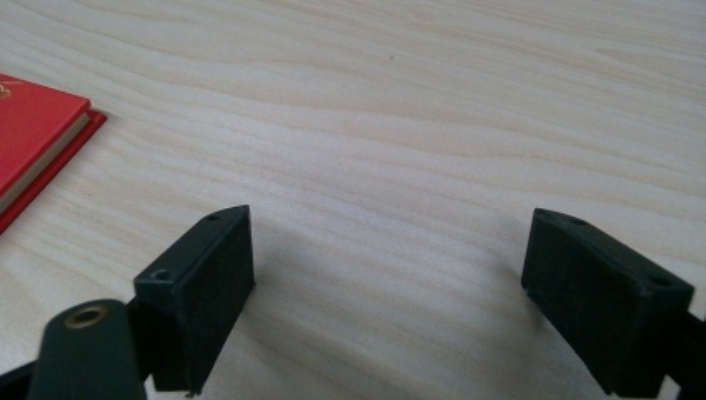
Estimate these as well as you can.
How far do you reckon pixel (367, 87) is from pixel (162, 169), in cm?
8.0 cm
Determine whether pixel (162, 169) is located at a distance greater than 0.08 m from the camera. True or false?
true
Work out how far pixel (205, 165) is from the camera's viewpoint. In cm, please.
12.2 cm
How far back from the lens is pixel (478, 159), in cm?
12.4 cm
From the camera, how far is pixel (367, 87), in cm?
14.0 cm
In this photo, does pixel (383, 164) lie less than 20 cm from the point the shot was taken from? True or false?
true
